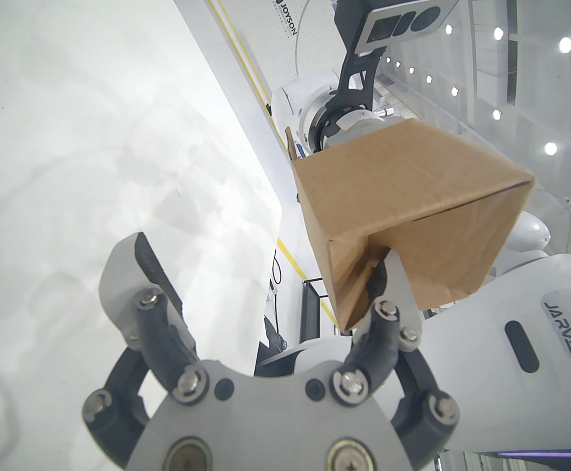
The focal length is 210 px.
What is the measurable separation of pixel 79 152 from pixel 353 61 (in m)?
0.270

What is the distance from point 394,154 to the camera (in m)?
0.100

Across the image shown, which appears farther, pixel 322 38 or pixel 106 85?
pixel 322 38

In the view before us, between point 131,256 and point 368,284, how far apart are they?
10.8 centimetres

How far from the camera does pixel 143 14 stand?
1.045 ft

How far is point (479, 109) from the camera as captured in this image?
12.217ft

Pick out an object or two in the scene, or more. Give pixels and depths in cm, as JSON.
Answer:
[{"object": "carton", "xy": [401, 200], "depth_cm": 8.0}, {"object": "table", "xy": [111, 134], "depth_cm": 23.9}]

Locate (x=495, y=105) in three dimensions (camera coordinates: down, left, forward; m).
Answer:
(-2.337, -3.910, 3.362)

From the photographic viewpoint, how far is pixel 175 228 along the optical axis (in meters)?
0.296

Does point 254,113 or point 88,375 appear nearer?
point 88,375

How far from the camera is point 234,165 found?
49.1 cm

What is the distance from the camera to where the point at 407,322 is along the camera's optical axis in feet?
0.270

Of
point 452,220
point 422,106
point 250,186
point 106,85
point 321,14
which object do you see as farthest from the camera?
point 422,106

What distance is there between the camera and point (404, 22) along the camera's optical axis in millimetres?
113

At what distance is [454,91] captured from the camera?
13.285ft

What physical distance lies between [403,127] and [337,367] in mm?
126

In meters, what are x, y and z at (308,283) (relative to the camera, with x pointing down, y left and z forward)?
(0.483, -0.386, 2.329)

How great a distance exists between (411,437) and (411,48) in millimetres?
7099
